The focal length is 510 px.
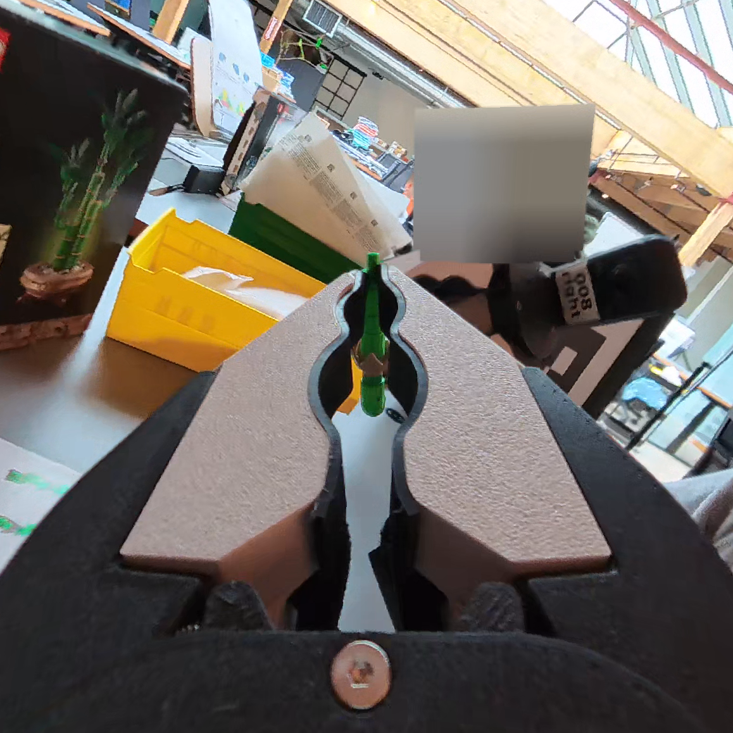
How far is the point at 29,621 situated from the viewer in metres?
0.06

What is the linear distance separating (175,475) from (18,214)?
1.314ft

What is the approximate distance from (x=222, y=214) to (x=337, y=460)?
3.600 feet

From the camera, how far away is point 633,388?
432.6 cm

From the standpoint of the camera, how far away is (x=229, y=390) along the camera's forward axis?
0.09 metres

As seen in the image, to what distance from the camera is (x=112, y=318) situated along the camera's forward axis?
527mm

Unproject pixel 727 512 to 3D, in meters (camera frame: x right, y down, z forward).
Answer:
(0.300, 0.118, 0.430)

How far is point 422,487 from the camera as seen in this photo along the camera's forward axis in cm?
7.5

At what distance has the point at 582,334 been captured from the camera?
2.220 ft

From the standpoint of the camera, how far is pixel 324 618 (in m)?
0.40

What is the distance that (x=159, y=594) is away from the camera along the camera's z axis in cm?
6.5

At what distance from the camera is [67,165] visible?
38.5cm

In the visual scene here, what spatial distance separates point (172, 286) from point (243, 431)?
0.47 m

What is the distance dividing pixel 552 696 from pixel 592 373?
2.269 feet

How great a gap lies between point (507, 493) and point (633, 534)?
0.64 inches

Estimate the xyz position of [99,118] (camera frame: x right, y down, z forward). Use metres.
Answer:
(-0.205, -0.192, 0.381)

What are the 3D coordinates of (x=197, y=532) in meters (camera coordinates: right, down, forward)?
(-0.022, 0.022, 0.070)
